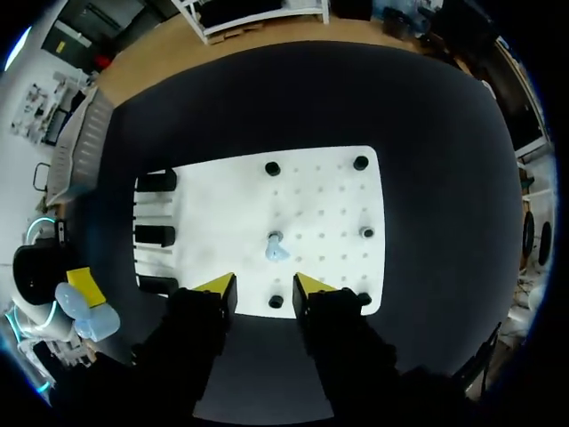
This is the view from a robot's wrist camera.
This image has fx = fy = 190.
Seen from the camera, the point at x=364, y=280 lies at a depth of 5.8 in.
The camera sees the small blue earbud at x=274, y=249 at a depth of 5.6 in.
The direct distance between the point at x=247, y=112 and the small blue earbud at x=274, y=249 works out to 6.0 in.
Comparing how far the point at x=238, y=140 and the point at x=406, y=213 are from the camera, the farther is the point at x=238, y=140.
